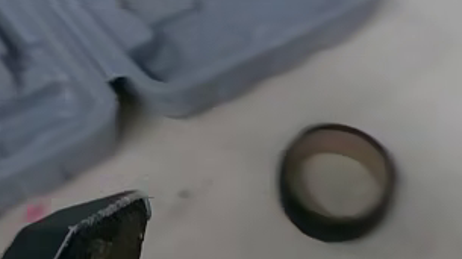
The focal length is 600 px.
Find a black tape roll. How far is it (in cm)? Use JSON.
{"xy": [340, 140], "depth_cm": 22.4}
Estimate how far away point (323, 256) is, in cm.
20.0
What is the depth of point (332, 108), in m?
0.24
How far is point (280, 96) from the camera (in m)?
0.24
